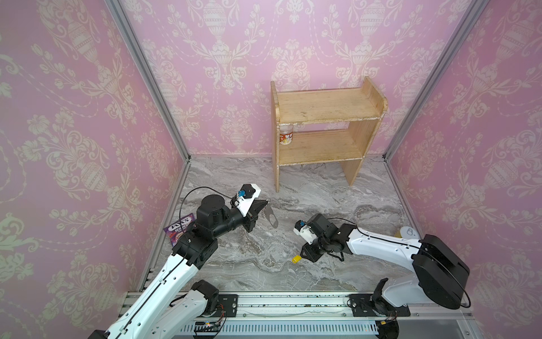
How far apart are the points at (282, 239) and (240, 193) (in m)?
0.445
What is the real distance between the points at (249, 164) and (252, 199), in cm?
63.9
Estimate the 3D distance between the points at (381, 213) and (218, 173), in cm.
86.0
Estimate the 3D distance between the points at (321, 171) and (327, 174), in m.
0.040
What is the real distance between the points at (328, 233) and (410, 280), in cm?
23.5
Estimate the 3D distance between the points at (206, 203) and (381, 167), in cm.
102.9
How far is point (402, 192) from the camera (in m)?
1.127
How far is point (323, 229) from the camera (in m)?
0.673
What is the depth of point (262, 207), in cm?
67.0
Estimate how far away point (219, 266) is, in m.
0.838
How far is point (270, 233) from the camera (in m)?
0.926
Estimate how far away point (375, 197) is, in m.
1.052
